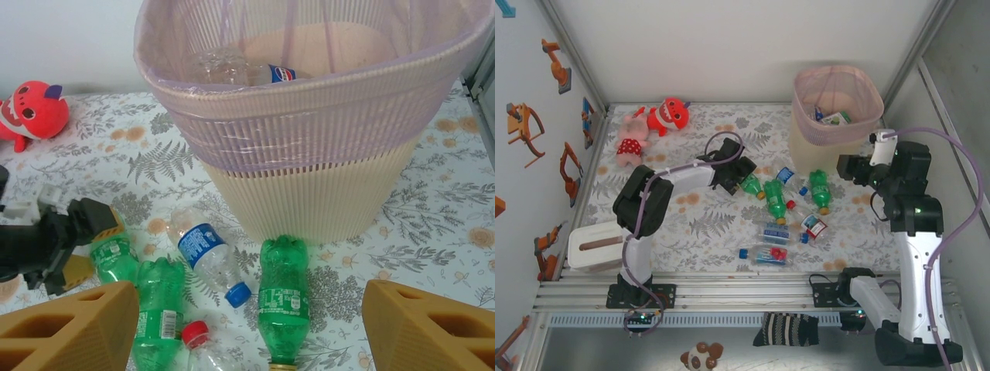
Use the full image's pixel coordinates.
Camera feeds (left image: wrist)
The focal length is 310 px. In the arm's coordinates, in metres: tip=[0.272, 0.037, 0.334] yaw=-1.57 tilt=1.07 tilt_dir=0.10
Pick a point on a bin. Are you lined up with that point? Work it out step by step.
Bin: at (310, 124)
Spot straight below the gripper: (297, 368)
Gap right in the picture ≈ 0.031 m
Gap up in the picture ≈ 0.124 m
Picture right, in the arm's axes = (cos(yaw), sin(yaw)) = (cos(-1.57), sin(-1.57)) = (0.001, -1.000)
Picture up, in the arm's axes = (-sin(yaw), cos(yaw)) = (1.000, 0.001)
Move = gap right × picture right + gap up × picture up = 0.031 × (0.001, -1.000) + 0.124 × (1.000, 0.001) = (0.124, -0.031) m
New position = tip + move = (0.272, 0.037) + (0.124, -0.031) = (0.396, 0.006) m
Distance to move = √(0.124² + (-0.031)²) = 0.128 m
Lined up (within 0.02 m)? 0.128 ≥ 0.02, so no
